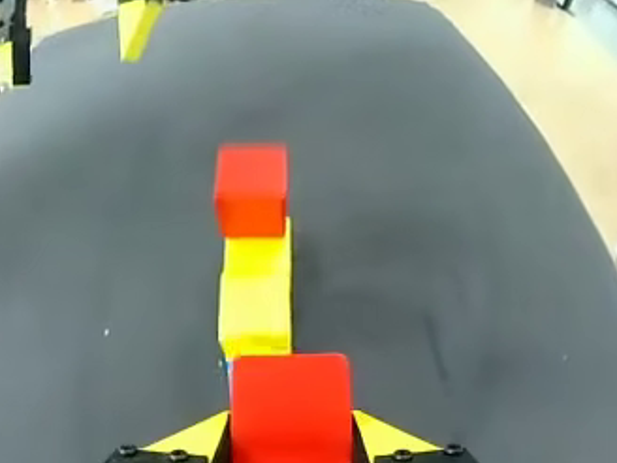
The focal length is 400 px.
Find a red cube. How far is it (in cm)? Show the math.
Position in the image: (290, 399)
Endpoints: (230, 414), (350, 411)
Size in the image = √((350 − 230)² + (414 − 411)²) = 120 px
Real size ≈ 2.9 cm
Distance from the camera = focal length × real size / size in the image = 400 × 2.9 / 120 = 9.7 cm
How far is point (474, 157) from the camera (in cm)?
34.5
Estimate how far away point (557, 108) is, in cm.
175.2
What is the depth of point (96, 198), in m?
0.304
